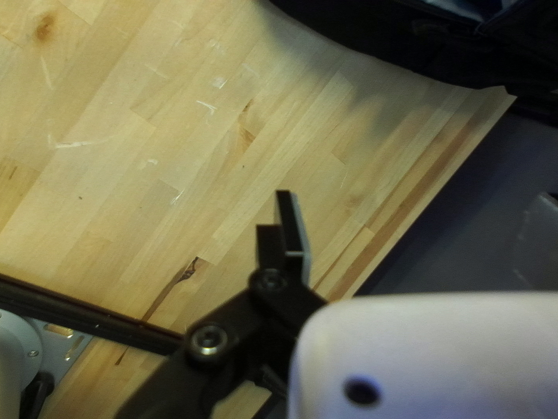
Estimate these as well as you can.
- Estimate, in the real 3D scene, the distance from the surface at (x=384, y=347) to the surface at (x=191, y=365).
- That's roughly 4.5 centimeters.
- Please compute the straight-line distance between the surface at (x=189, y=33) and the surface at (x=169, y=163).
- roughly 11.1 centimeters
- Give me the range from the camera to the surface at (x=191, y=365).
- Maybe 9.6 centimeters.
- How far does the camera sit from the surface at (x=384, y=347)?
- 8.0 centimeters.
- How much extra depth does the surface at (x=518, y=195) have over the surface at (x=276, y=233)?
- Roughly 50.3 centimeters.
- What is the distance between the camera and the surface at (x=451, y=200)?
- Maybe 70.1 centimeters.
- how far the surface at (x=518, y=195) from the surface at (x=276, y=233)
- roughly 62.0 centimeters
- the depth at the surface at (x=169, y=163)?
- Its depth is about 36.0 centimeters.
